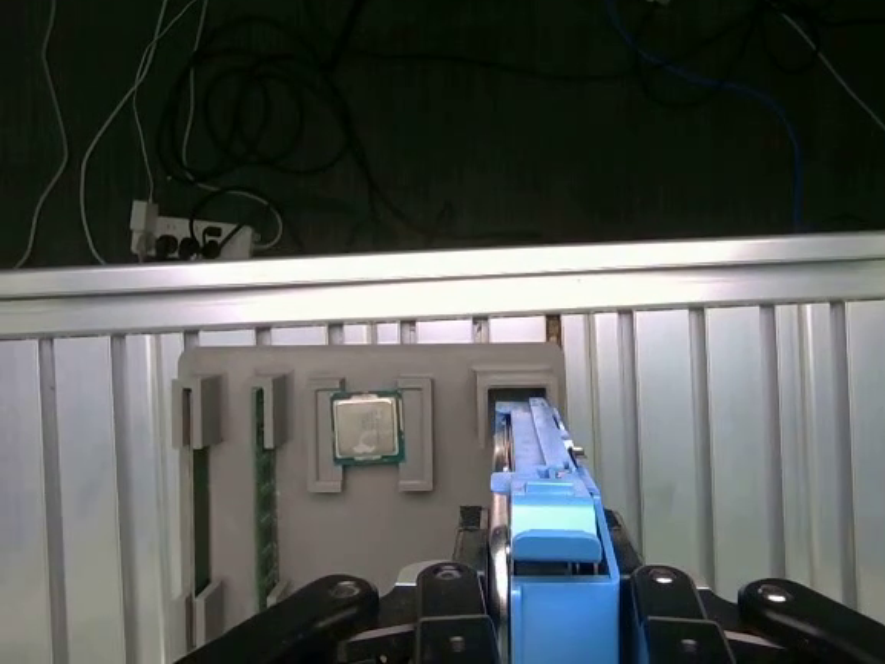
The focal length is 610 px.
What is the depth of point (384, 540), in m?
0.324
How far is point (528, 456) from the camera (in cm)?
16.6
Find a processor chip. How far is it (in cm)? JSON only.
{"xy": [365, 417], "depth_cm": 31.2}
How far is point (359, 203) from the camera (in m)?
1.154
